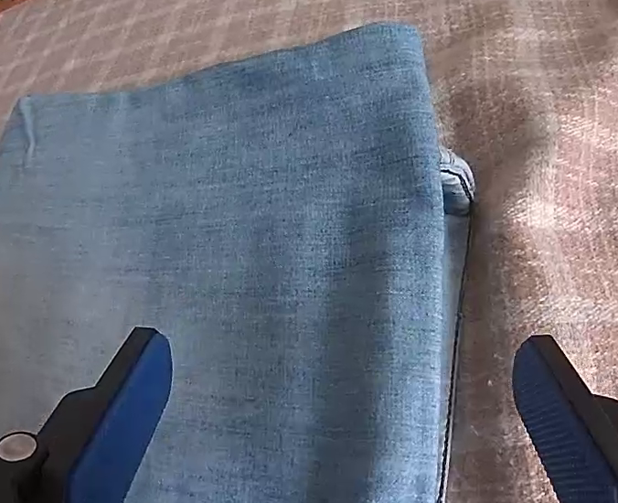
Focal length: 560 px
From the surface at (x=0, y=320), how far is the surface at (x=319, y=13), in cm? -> 25.6 cm.
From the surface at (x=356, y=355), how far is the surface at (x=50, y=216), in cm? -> 15.6 cm.
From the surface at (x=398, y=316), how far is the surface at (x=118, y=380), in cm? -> 9.0 cm.
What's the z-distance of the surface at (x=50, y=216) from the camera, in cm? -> 23.8 cm.
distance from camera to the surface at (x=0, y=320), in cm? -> 22.3 cm.
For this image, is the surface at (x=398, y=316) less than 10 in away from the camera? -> Yes.
